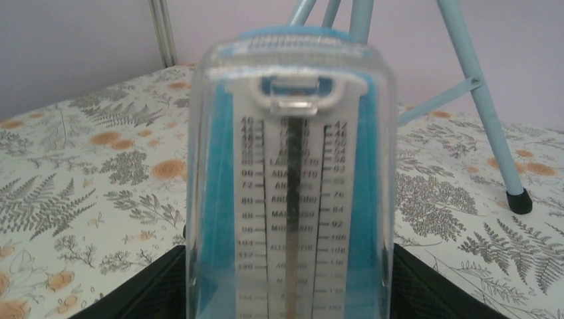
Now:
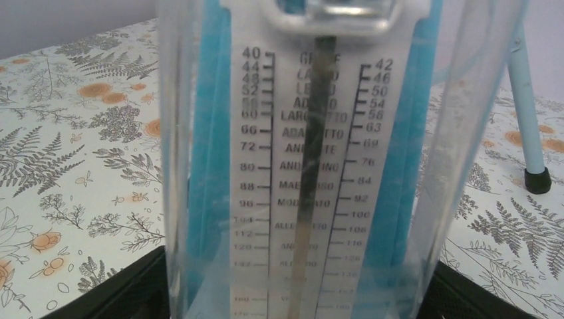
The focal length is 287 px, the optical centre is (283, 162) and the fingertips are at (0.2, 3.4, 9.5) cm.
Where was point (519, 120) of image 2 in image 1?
[493, 148]
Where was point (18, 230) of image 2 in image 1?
[35, 271]
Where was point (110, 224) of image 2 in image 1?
[121, 261]
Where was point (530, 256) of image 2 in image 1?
[519, 274]
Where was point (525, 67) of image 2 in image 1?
[488, 100]
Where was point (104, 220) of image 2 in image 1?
[114, 258]
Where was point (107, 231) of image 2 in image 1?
[118, 268]
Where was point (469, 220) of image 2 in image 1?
[458, 242]
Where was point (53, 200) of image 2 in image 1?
[67, 241]
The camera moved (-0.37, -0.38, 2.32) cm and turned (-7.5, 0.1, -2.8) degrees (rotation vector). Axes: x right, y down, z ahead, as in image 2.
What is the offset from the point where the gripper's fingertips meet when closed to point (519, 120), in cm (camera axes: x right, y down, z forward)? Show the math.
Same point in image 1: (493, 148)
Lens distortion: small
Corrected for the turn = (493, 148) rotated by (7.5, -0.1, 2.8) degrees = (496, 120)
Disparity in x = 496 - 519 = -23 px
Pixels from centre = 496 - 283 = 213 px
Depth = (focal length * move right - pixels from centre * move ahead) / disparity = (287 * (-0.37) - 213 * 2.32) / (-23) = (-106.19 - 494.16) / (-23) = -600.35 / (-23) = 26.1 cm
Right of the camera ~ 21.9 cm
Down from the camera ~ -3.8 cm
Offset = (right, down, depth) - fingertips = (21.9, -3.8, 26.1) - (0.2, 3.4, 9.5) = (21.7, -7.2, 16.6) cm
Between the fingers? no
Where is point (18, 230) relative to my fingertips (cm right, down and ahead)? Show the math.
Same point in image 1: (35, 271)
Lens distortion: small
Corrected for the turn = (35, 271) rotated by (7.5, -0.1, 2.8) degrees = (39, 218)
Disparity in x = 39 - 18 = 21 px
Pixels from centre = 39 - 283 = -244 px
Depth = (focal length * move right - pixels from centre * move ahead) / disparity = (287 * (-0.37) - (-244) * 2.32) / 21 = (-106.19 - (-566.08)) / 21 = 459.89 / 21 = 21.9 cm
Right of the camera ~ -20.5 cm
Down from the camera ~ 5.3 cm
Offset = (right, down, depth) - fingertips = (-20.5, 5.3, 21.9) - (0.2, 3.4, 9.5) = (-20.7, 1.9, 12.4) cm
Between the fingers? no
